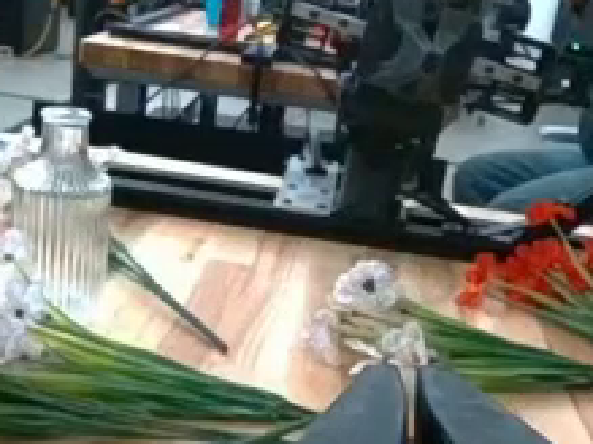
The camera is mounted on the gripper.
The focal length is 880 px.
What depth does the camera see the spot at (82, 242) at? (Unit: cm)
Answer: 55.4 cm, roughly.
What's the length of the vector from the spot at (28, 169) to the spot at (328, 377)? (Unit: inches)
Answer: About 8.8 in apart.
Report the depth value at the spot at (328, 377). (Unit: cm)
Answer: Approximately 52.5 cm.
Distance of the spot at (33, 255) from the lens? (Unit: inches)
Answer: About 21.5 in.
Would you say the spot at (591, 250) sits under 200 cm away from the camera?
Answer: yes
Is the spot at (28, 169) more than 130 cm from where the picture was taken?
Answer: no
